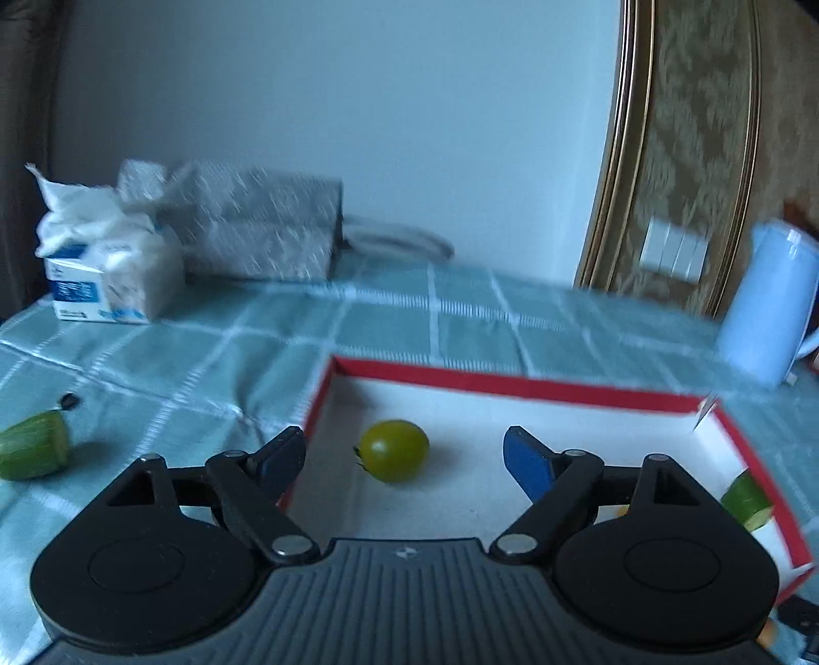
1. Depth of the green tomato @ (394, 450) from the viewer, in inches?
Roughly 7.3 inches from the viewpoint.
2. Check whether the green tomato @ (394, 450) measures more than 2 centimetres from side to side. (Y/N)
Y.
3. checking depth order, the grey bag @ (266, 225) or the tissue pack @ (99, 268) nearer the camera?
The tissue pack sits closer.
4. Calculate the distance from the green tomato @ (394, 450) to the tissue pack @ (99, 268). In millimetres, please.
My estimate is 307 millimetres.
